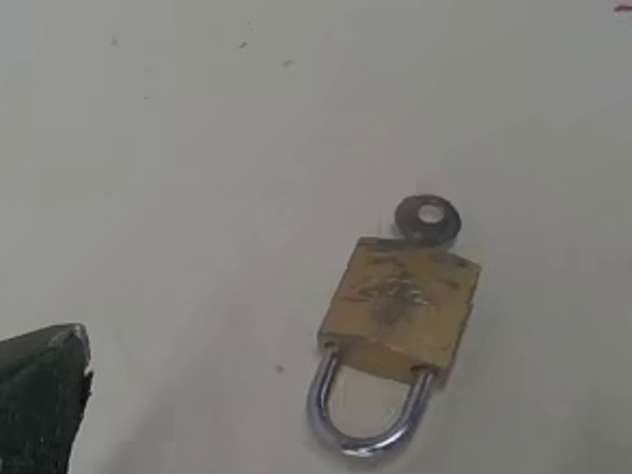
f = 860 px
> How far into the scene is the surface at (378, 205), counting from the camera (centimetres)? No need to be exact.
It's about 17 centimeters away.
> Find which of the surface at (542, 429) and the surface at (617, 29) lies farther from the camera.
It would be the surface at (617, 29).
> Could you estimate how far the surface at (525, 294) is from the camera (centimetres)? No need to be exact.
The camera is 15 centimeters from the surface at (525, 294).
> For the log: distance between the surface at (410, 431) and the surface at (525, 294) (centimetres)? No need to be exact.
Roughly 3 centimeters in a straight line.
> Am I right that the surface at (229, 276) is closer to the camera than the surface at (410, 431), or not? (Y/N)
N
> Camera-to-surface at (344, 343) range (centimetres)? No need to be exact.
I'd estimate 14 centimeters.
